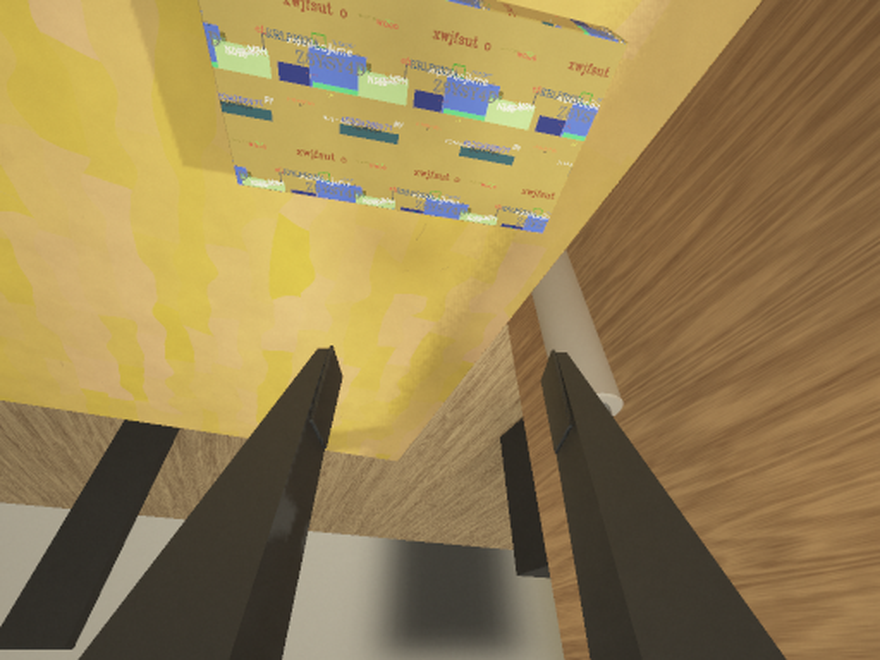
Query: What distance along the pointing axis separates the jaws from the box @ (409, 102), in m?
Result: 0.191 meters
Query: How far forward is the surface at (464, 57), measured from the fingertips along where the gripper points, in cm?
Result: 19.2 centimeters
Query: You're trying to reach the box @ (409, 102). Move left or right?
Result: left
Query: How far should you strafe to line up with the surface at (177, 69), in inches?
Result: left by 7.3 inches
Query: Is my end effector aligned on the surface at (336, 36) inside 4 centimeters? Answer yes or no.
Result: no
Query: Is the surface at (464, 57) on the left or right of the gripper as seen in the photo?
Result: right
